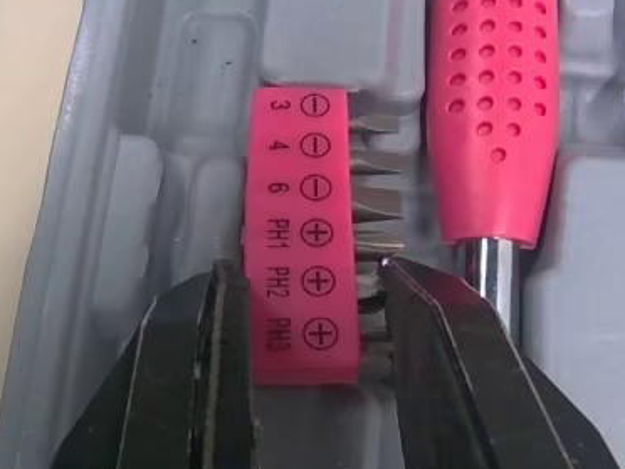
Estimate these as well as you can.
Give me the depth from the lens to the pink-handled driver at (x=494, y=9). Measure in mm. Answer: 109
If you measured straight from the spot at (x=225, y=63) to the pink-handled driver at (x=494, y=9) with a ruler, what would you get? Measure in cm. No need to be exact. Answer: 5
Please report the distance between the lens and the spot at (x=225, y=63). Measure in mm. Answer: 121
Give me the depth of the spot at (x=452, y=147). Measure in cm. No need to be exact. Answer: 11
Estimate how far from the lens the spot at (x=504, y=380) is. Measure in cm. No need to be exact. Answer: 7
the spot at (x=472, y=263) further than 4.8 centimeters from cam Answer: yes
